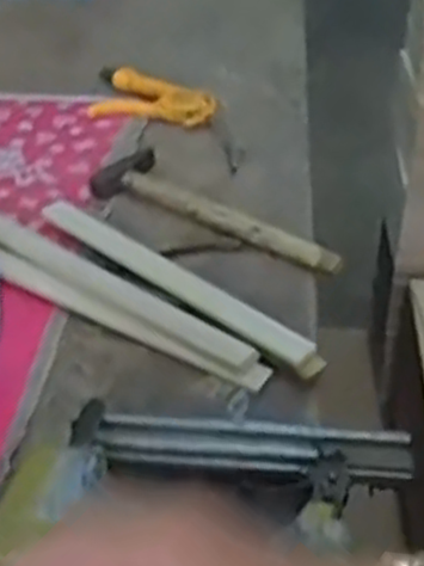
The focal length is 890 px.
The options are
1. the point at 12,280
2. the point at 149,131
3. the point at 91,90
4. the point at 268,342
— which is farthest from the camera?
the point at 91,90

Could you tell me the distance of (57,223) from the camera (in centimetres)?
76.5

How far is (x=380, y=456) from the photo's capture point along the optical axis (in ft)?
1.767

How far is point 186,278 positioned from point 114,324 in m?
0.064

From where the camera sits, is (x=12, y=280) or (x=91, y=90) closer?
(x=12, y=280)

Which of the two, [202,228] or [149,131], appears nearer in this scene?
[202,228]

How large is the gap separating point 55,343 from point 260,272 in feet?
0.560

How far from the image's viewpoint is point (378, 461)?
0.537 meters

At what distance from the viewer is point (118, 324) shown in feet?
2.222

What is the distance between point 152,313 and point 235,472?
0.167 metres

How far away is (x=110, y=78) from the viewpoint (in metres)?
0.982

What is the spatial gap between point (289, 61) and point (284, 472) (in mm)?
592

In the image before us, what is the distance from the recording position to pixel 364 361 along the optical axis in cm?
102.5

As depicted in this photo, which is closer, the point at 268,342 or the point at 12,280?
the point at 268,342

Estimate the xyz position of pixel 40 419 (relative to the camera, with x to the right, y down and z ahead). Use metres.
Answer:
(-0.115, 0.092, 0.617)

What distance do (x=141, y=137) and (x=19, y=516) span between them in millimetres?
480

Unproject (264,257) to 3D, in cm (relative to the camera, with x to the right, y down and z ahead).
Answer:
(4.4, -2.1, 73.3)

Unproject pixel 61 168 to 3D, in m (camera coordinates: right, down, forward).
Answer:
(-0.141, -0.108, 0.859)

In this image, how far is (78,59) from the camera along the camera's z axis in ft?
3.312

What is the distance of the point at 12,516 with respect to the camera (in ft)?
1.564

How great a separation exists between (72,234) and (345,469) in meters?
0.330

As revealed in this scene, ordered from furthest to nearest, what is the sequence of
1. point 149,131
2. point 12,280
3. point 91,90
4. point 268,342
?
point 91,90 → point 149,131 → point 12,280 → point 268,342

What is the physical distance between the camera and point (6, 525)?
0.470 metres
